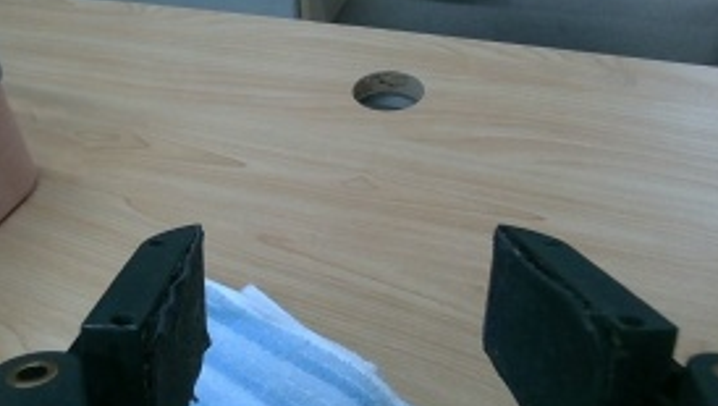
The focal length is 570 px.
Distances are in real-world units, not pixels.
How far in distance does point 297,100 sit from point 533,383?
13.24 inches

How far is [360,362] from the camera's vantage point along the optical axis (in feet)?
0.736

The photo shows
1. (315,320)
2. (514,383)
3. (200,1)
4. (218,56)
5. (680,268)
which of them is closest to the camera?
(514,383)

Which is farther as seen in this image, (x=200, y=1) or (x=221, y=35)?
(x=200, y=1)

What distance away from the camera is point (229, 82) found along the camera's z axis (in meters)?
0.419

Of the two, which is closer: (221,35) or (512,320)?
(512,320)

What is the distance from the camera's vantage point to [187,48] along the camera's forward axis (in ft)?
1.511

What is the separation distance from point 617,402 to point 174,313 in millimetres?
58

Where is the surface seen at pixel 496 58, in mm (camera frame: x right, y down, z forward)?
(98, -105, 433)

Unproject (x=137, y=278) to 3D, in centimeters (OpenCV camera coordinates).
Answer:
(-3.2, 1.1, 7.9)

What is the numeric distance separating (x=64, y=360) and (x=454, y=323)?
219 millimetres

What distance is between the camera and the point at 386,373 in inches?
9.71

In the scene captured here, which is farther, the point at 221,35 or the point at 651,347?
the point at 221,35

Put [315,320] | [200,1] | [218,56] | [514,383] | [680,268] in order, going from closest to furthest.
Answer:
[514,383] → [315,320] → [680,268] → [218,56] → [200,1]

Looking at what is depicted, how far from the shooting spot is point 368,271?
289mm

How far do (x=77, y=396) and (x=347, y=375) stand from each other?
0.166m

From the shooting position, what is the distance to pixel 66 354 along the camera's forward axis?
65mm

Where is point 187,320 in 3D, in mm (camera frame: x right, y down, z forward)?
(-26, 18, 83)

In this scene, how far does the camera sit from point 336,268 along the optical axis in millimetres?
290

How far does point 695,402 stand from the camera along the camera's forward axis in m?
0.065

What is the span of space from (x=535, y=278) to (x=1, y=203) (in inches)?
12.73

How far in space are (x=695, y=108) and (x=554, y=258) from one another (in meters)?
0.352

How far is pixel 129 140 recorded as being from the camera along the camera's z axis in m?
0.373
